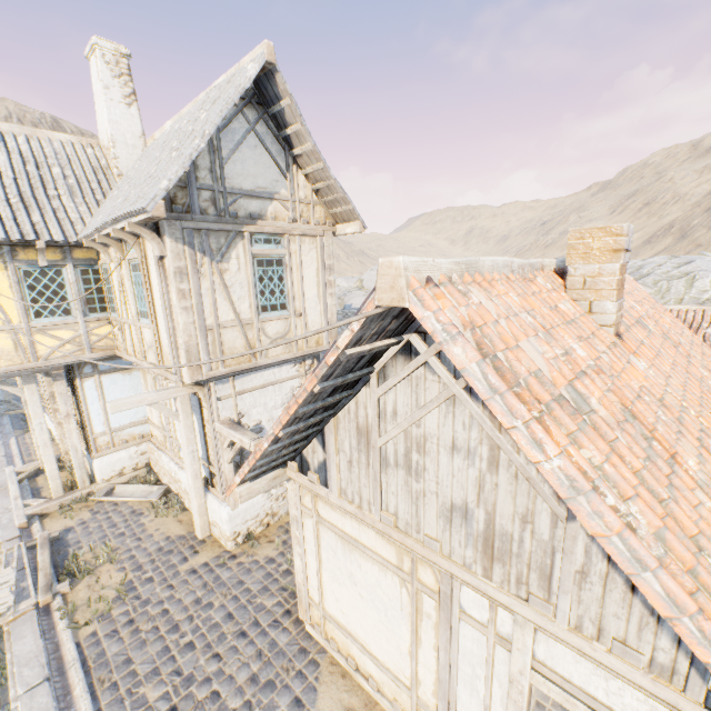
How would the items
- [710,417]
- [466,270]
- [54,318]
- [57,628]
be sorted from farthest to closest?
[54,318] > [57,628] > [710,417] > [466,270]

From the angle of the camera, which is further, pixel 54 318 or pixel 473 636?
pixel 54 318

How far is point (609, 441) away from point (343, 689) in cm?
555

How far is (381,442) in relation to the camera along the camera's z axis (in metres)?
3.90

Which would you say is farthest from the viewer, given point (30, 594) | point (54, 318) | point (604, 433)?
point (54, 318)

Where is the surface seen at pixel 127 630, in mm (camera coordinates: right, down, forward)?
(-4024, 4846, 6266)

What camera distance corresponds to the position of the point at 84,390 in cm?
997

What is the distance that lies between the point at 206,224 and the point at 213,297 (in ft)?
4.43

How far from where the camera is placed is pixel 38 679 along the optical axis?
213 inches

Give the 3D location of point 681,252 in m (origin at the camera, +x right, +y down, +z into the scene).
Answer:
(42.99, -13.55, 46.88)

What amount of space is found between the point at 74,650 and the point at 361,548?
540cm

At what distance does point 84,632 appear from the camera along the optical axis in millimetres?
6254

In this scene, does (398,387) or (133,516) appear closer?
(398,387)

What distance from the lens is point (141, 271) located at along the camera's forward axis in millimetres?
7156

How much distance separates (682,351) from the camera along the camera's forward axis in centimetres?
541

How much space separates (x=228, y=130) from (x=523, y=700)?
9391 millimetres

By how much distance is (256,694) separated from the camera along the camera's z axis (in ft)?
17.1

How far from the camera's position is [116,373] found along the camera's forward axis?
10.5m

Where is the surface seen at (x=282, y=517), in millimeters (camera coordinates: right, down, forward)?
(-1841, 4089, 8992)

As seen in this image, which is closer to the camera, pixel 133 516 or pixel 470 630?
pixel 470 630

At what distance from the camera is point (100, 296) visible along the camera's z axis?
9.46 metres

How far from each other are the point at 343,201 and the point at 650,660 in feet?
28.6

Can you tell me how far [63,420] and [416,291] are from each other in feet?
37.2
